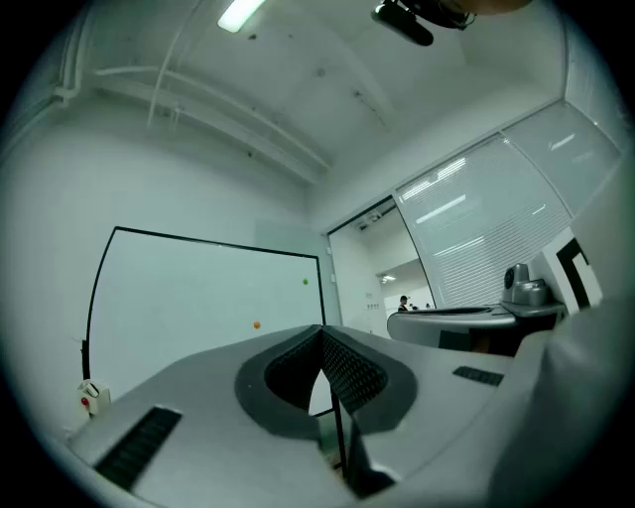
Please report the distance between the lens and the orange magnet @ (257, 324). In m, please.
0.606 m
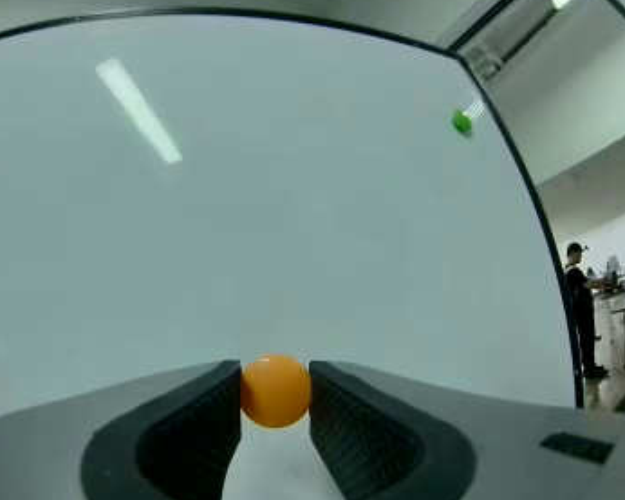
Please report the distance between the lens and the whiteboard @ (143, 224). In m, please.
0.160 m
